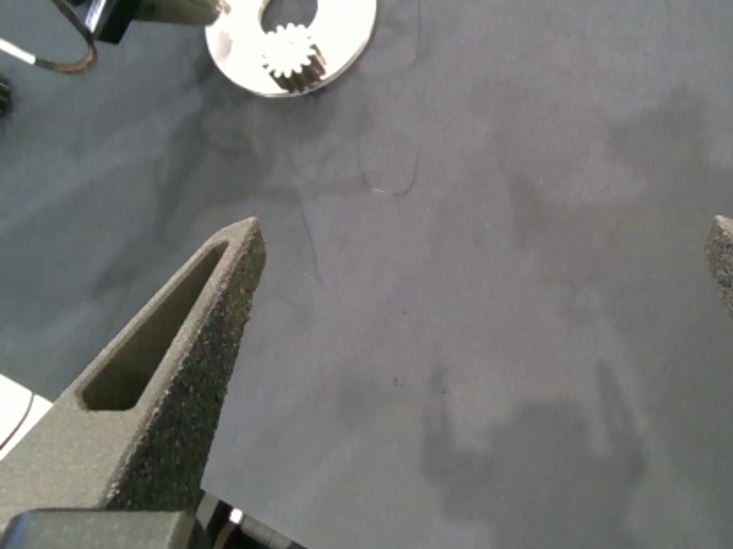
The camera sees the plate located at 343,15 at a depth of 17 inches.
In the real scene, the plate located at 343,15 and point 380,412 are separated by 11 inches, point to point.
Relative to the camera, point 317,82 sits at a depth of 17 inches.
